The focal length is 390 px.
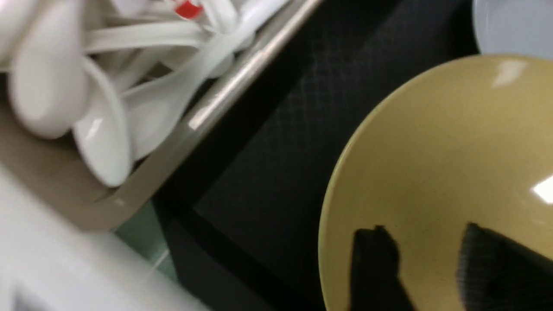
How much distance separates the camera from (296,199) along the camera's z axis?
29.3 centimetres

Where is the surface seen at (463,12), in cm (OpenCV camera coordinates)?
(14.9, -12.0, 31.7)

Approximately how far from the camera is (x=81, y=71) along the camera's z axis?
0.716ft

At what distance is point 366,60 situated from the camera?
308 mm

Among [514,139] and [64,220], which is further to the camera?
[514,139]

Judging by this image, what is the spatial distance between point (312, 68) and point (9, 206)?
8.70 inches

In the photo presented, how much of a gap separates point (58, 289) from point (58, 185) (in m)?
0.07

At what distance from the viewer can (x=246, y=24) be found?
223 millimetres

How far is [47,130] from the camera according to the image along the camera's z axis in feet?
0.73

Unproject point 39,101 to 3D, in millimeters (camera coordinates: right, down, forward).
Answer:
(-130, -32, 212)

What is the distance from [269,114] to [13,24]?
165 millimetres

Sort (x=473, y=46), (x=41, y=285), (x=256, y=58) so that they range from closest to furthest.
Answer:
(x=41, y=285) < (x=256, y=58) < (x=473, y=46)

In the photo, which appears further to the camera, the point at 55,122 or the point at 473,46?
the point at 473,46

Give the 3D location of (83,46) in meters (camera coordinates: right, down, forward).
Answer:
(-0.112, -0.065, 0.225)

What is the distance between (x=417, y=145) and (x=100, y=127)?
0.20m

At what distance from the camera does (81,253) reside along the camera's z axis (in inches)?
5.78

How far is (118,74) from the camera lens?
24.9 cm

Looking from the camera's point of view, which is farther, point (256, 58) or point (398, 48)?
point (398, 48)

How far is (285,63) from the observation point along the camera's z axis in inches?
11.93

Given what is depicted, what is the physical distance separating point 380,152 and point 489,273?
0.484 feet

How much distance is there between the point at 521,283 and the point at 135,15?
0.23 metres

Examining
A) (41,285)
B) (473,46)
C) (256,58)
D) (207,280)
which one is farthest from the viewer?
(473,46)

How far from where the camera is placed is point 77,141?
23.0cm
